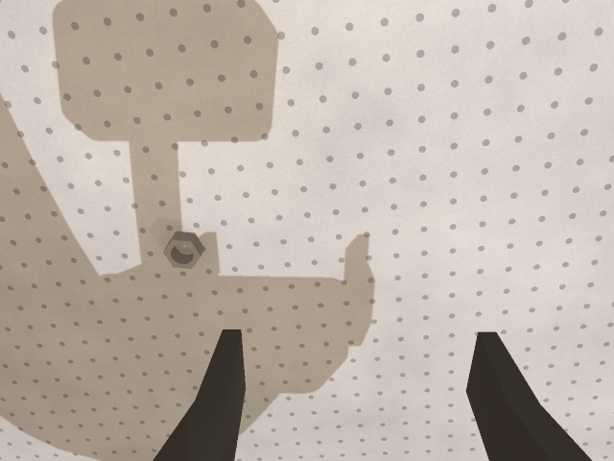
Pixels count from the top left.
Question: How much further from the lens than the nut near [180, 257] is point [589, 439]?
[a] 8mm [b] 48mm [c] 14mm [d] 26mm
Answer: [b]

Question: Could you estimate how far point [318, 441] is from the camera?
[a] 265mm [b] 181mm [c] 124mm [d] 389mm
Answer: [a]

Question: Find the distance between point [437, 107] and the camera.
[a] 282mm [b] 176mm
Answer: [b]

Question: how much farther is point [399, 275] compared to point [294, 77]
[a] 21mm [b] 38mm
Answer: [b]

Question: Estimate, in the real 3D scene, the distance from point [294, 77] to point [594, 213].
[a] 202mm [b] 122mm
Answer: [b]

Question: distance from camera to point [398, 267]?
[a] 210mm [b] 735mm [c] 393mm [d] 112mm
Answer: [a]

